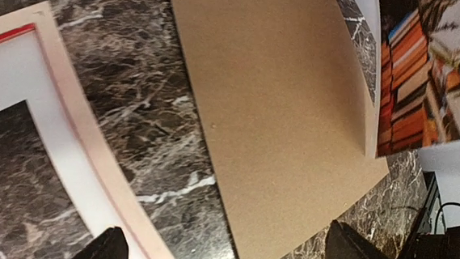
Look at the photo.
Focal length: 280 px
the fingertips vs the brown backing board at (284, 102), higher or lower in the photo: lower
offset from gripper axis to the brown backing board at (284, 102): right 0.067 metres and down 0.041 metres
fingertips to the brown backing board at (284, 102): 0.223 metres
